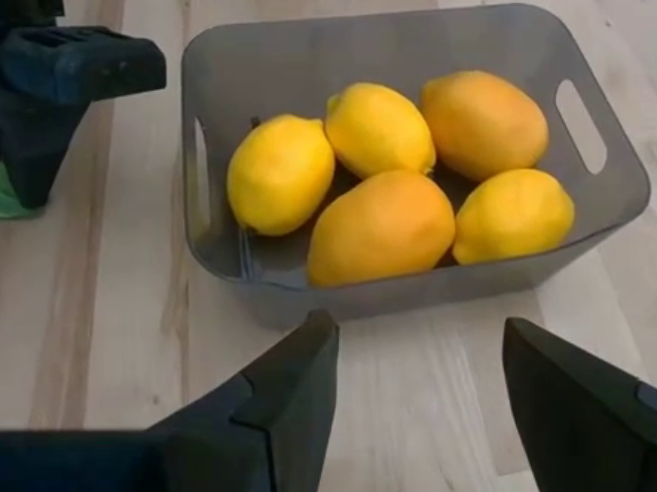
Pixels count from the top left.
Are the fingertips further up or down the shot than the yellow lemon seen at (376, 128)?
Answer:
down
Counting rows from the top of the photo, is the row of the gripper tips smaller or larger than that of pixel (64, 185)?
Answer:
larger
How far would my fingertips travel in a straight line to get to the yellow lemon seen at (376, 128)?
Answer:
16.4 centimeters
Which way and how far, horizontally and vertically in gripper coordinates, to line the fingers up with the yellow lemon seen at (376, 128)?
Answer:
left by 1.4 centimeters and up by 2.7 centimeters
